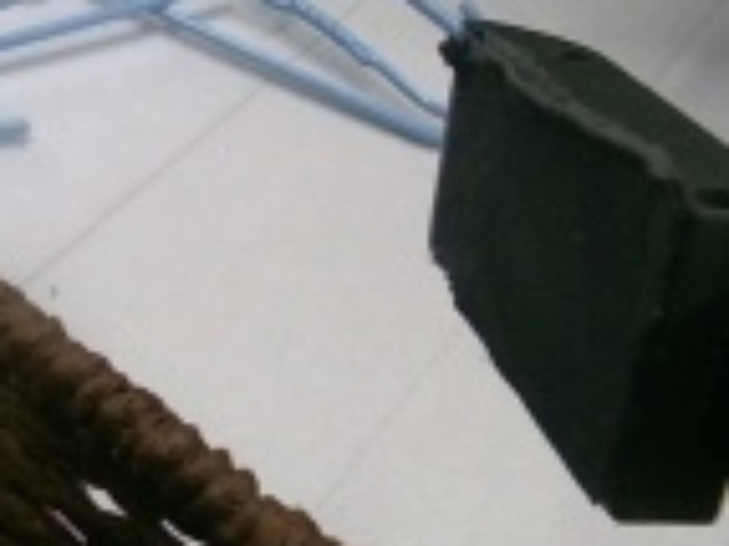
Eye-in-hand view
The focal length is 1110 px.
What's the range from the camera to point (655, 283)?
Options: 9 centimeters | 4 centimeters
9 centimeters

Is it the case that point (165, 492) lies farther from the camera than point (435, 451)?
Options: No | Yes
No

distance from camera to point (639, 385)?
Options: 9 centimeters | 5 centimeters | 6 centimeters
9 centimeters

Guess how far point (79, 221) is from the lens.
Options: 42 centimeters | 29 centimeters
29 centimeters

